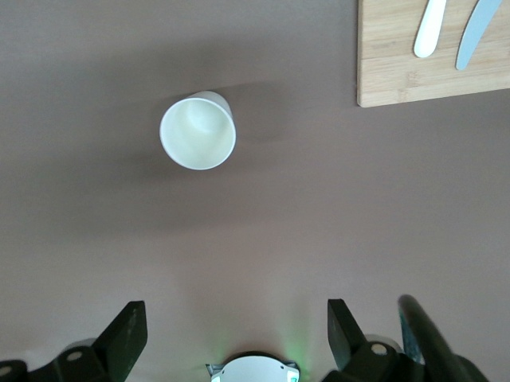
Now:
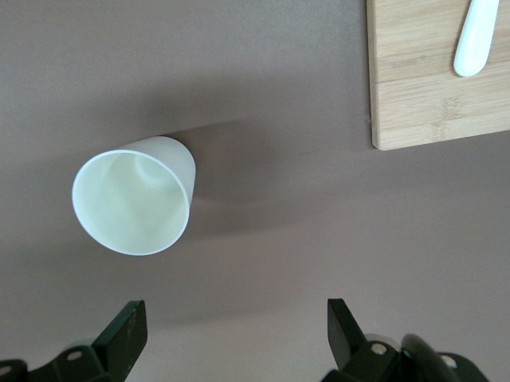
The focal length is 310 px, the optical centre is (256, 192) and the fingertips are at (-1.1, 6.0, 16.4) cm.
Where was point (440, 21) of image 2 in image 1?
[406, 17]
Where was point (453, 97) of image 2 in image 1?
[413, 71]
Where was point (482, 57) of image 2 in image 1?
[432, 45]
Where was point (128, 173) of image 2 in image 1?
[184, 119]
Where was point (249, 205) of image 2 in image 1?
[268, 144]
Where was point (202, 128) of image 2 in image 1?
[237, 86]
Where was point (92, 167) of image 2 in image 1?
[173, 110]
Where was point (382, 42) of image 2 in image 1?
[367, 30]
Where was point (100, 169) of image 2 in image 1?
[175, 112]
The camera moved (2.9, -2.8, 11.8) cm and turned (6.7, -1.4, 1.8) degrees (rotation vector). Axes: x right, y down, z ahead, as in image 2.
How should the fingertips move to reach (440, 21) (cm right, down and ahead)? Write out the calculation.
Same point in image 1: (406, 17)
Lens distortion: small
With the camera's turn undone = (406, 17) rotated by (-6.7, 1.4, -1.8) degrees = (402, 56)
Shift in x = 402 - 440 = -38 px
Pixels from centre = 402 - 256 = 146 px
Depth = (focal length * move right - pixels from centre * move ahead) / shift = (310 * 2.9 - 146 * 11.8) / (-38) = (899 - 1722.8) / (-38) = -823.8 / (-38) = 21.7 cm
Right of the camera ~ 13.1 cm
Down from the camera ~ -12.2 cm
Offset = (right, down, depth) - fingertips = (13.1, -12.2, 21.7) - (-1.1, 6.0, 16.4) = (14.2, -18.2, 5.3) cm
Is that point where the fingertips would close? no
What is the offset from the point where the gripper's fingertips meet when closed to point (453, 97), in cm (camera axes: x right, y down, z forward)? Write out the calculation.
Same point in image 1: (413, 71)
Lens distortion: small
With the camera's turn undone = (413, 71) rotated by (-6.7, 1.4, -1.8) degrees = (413, 105)
Shift in x = 413 - 453 = -40 px
Pixels from centre = 413 - 256 = 157 px
Depth = (focal length * move right - pixels from centre * move ahead) / shift = (310 * 2.9 - 157 * 11.8) / (-40) = (899 - 1852.6) / (-40) = -953.6 / (-40) = 23.8 cm
Right of the camera ~ 15.3 cm
Down from the camera ~ -7.4 cm
Offset = (right, down, depth) - fingertips = (15.3, -7.4, 23.8) - (-1.1, 6.0, 16.4) = (16.4, -13.4, 7.4) cm
Is that point where the fingertips would close? no
